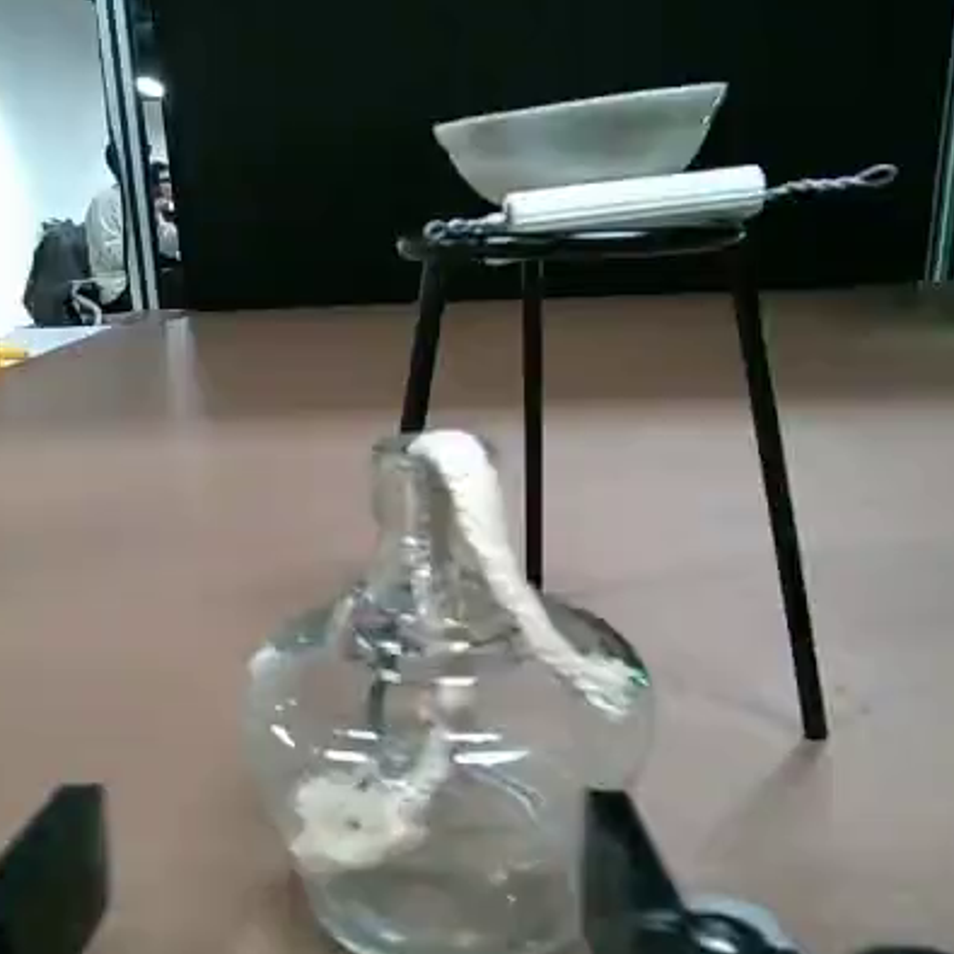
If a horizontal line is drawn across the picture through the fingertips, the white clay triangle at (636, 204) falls above it.
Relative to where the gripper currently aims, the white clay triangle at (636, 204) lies 57 mm to the right and 108 mm up.
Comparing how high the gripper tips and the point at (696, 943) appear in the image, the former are higher.
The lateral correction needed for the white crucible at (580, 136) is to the right.
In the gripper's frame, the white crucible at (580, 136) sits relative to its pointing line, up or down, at 121 mm up.
